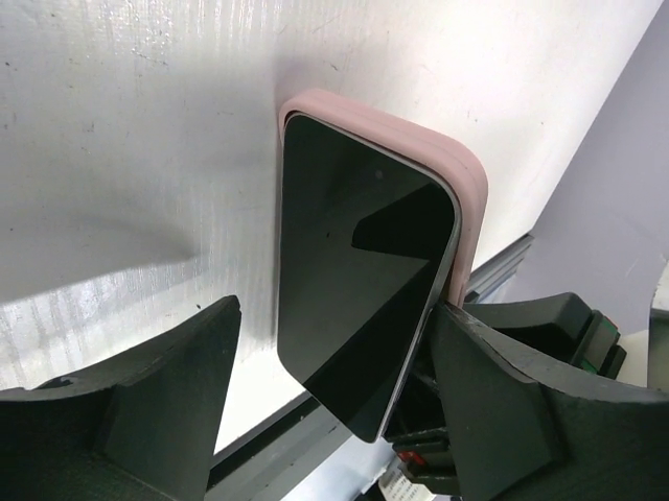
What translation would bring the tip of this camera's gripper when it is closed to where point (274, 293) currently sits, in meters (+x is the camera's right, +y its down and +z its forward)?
(-0.028, 0.001, 0.047)

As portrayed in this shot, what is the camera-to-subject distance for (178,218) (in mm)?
130

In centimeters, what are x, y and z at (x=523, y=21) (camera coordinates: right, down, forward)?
(10.5, -13.3, 22.9)

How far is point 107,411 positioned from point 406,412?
13.8cm

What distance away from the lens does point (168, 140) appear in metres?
0.113

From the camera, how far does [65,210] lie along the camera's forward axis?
0.103 m

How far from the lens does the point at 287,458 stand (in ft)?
1.114

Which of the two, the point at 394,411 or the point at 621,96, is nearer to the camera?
the point at 394,411

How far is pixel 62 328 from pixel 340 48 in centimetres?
12.6

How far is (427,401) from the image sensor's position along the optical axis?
0.544 feet

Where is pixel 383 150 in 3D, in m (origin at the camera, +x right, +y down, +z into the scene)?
(0.013, -0.029, 0.111)

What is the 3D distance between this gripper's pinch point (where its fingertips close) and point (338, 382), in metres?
0.050

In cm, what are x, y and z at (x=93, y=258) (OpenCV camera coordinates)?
(-6.9, 0.0, 11.6)

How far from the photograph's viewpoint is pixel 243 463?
0.924 ft

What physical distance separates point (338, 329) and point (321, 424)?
22.9cm

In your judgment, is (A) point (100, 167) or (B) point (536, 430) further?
(A) point (100, 167)

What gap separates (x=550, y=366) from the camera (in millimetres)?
83

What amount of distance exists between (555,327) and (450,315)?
5.1 cm

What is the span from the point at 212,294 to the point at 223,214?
37 mm

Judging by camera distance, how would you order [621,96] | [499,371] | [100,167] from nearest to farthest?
[499,371] < [100,167] < [621,96]

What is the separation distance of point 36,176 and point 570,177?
0.663 m

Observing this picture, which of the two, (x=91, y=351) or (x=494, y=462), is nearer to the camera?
(x=494, y=462)

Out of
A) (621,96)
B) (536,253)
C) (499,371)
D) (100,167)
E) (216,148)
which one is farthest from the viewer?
(536,253)

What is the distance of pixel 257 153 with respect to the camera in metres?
0.140

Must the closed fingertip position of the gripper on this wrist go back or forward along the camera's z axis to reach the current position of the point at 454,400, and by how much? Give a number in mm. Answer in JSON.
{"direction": "back", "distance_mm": 34}

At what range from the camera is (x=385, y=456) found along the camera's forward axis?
0.754 m

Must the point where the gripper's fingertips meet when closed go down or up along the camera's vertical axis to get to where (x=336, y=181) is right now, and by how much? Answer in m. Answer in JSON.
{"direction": "up", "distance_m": 0.040}
